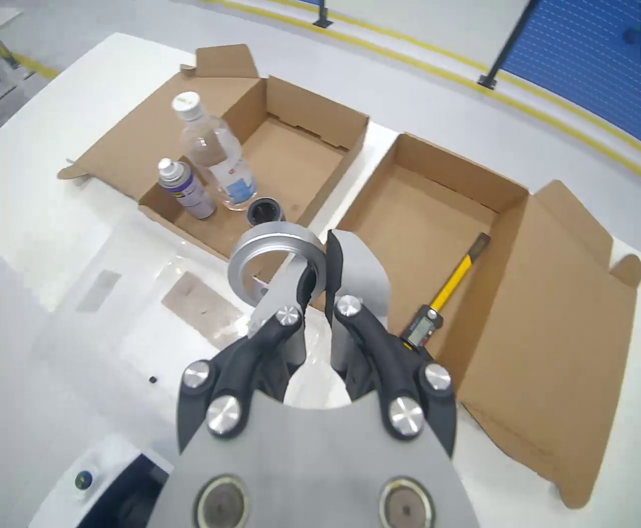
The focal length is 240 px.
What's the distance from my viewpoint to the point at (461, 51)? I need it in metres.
1.71 m
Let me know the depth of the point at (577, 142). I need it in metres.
1.53 m
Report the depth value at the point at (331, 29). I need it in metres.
1.95 m
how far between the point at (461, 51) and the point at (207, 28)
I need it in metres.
2.17 m
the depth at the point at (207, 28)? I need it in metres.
2.01 m
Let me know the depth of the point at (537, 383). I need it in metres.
0.28 m
